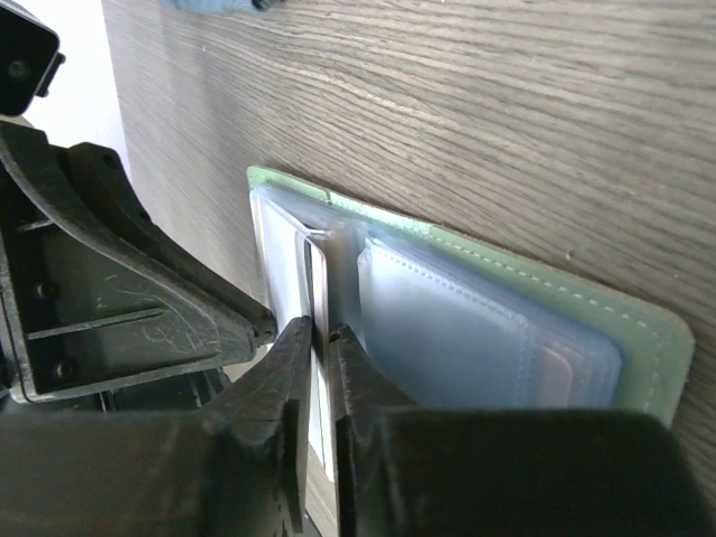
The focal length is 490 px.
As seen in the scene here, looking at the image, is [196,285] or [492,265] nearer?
[492,265]

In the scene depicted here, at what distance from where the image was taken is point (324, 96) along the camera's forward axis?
5.76 inches

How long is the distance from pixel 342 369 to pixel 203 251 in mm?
238

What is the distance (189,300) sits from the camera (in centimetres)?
16.5

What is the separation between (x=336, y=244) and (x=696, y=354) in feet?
0.288

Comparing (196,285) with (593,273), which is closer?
(593,273)

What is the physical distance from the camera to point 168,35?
268 mm

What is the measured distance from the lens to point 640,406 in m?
0.086

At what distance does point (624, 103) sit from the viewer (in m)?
0.077

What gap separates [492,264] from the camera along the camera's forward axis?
4.17 inches

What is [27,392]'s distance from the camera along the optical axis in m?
0.159

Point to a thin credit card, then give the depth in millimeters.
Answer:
[316,281], 140 millimeters

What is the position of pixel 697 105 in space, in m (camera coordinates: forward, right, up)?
(0.069, 0.046, 0.022)

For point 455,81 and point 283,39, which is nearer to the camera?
point 455,81

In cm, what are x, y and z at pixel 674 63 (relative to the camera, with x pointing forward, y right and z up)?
(7.0, 4.4, 2.9)

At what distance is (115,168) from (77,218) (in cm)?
5.8

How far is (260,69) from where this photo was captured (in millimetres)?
180

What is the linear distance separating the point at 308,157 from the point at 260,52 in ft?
0.154
